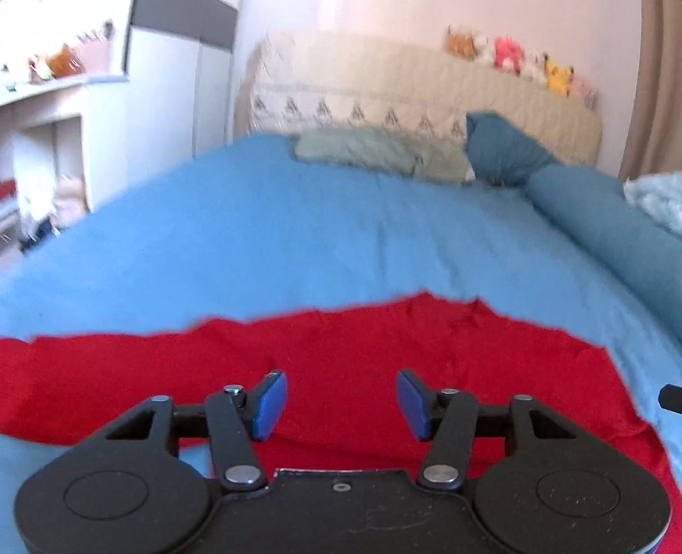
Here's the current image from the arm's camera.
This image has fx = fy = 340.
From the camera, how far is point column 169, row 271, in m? About 0.392 metres
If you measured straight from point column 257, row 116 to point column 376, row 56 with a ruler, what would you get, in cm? About 62.5 centimetres
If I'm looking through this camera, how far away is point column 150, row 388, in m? About 0.233 metres
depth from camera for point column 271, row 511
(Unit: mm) About 48 millimetres
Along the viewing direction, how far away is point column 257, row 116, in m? About 1.421 metres
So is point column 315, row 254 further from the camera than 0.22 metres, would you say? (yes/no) Yes
